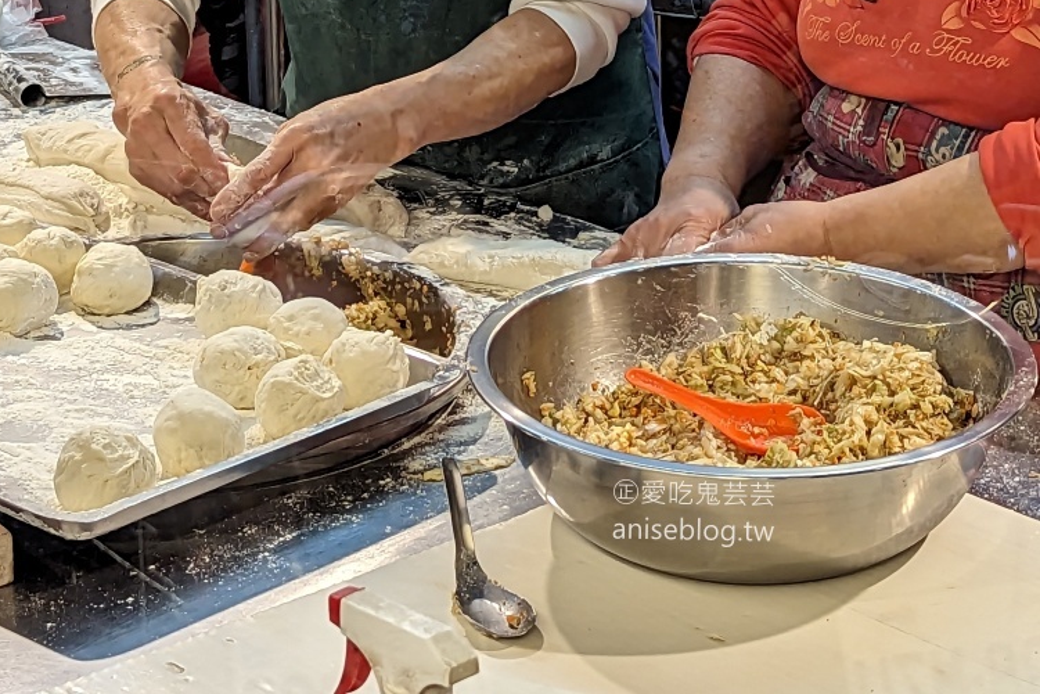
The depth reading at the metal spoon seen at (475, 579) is 1.5 meters.
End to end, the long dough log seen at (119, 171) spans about 0.4 meters.
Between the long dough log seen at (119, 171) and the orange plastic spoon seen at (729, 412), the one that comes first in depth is the orange plastic spoon.
